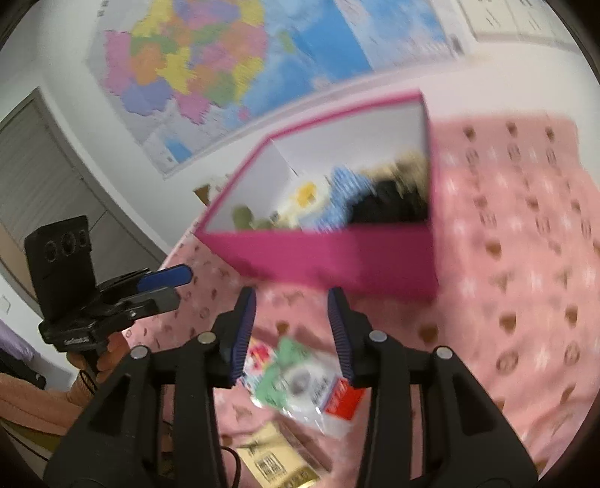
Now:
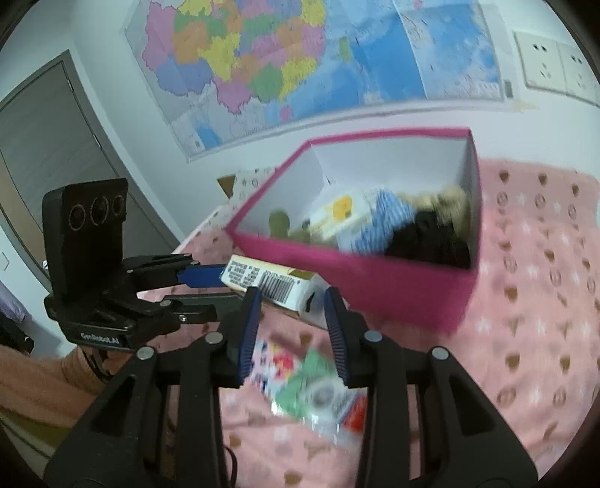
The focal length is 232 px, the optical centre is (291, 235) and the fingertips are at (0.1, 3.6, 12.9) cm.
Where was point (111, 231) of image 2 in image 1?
[81, 260]
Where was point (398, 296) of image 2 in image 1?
[361, 268]
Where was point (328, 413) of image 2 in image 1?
[307, 400]
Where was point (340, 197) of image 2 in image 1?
[304, 185]
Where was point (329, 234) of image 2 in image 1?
[296, 222]
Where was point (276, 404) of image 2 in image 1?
[255, 396]
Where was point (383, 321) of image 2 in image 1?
[359, 298]
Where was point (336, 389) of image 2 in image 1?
[312, 374]
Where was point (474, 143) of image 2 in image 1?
[422, 102]
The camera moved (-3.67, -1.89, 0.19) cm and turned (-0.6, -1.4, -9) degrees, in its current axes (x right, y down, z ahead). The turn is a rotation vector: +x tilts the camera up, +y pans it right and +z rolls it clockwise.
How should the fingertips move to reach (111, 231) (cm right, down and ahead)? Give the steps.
In image 1: (81, 260)
Lens distortion: too large to triangulate
Depth by eye ≈ 14.7 cm
Right of the camera ≈ -14.7 cm
Down from the camera ≈ -0.4 cm
From the fingertips = (right, down, depth) - fingertips = (-14.7, -0.4, 14.7) - (0.1, 3.6, 12.9) = (-14.8, -4.0, 1.8) cm
Between the fingers? no
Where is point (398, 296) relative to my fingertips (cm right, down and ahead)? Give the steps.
In image 1: (361, 268)
Lens distortion: too large to triangulate
Depth by eye ≈ 17.9 cm
Right of the camera ≈ 9.3 cm
Down from the camera ≈ 5.2 cm
From the fingertips = (right, down, depth) - fingertips = (9.3, 5.2, 17.9) - (0.1, 3.6, 12.9) = (9.2, 1.6, 5.0) cm
Between the fingers? no
